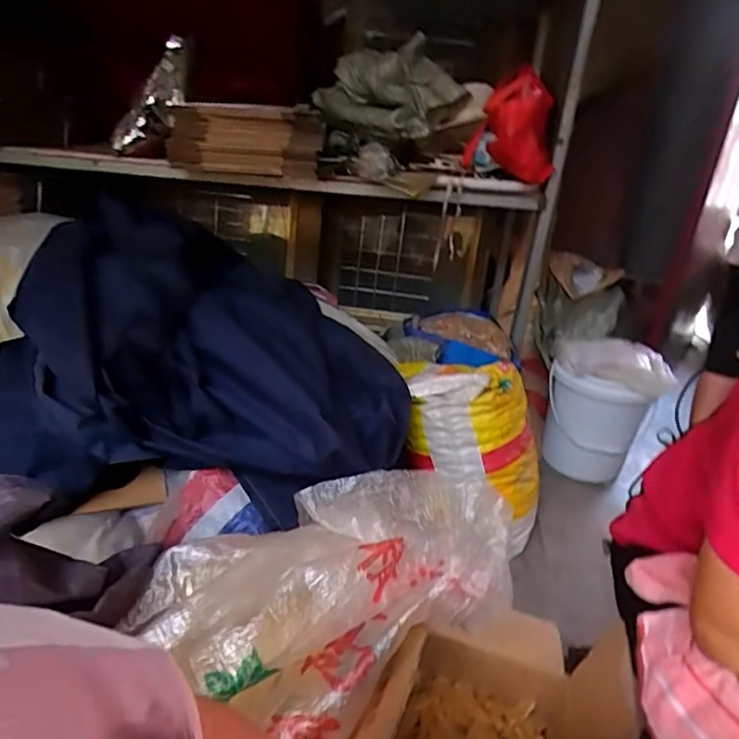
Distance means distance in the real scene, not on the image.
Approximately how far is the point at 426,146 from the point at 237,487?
3.531 feet

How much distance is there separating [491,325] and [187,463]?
989 millimetres

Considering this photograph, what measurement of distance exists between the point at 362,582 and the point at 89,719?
21.82 inches

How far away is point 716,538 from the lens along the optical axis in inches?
22.78

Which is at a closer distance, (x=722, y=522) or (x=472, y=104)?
(x=722, y=522)

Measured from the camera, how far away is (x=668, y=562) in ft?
2.200

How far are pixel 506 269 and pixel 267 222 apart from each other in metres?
1.032

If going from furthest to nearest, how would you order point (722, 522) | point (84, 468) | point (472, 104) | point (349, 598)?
point (472, 104)
point (84, 468)
point (349, 598)
point (722, 522)

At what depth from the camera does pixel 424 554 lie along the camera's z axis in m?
0.807

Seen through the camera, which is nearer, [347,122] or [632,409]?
[632,409]

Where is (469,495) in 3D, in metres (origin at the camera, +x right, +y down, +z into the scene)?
(0.161, 0.203, 0.883)

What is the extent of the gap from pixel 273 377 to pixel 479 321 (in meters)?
0.853

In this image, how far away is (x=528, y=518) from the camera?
1.293 metres

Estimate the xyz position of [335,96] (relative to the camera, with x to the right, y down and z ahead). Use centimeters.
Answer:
(-10.3, -81.8, 164.0)

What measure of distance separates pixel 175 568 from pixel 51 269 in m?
0.693

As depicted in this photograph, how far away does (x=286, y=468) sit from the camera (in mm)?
1080

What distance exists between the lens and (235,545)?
0.816 m

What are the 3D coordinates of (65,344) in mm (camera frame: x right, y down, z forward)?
(-611, -50, 1099)

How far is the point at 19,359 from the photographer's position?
3.269 ft

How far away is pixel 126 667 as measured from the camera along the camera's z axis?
0.711 ft

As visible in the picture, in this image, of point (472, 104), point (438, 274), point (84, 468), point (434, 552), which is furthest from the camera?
point (438, 274)

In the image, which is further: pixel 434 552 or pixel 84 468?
pixel 84 468

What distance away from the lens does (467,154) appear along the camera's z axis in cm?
154.7
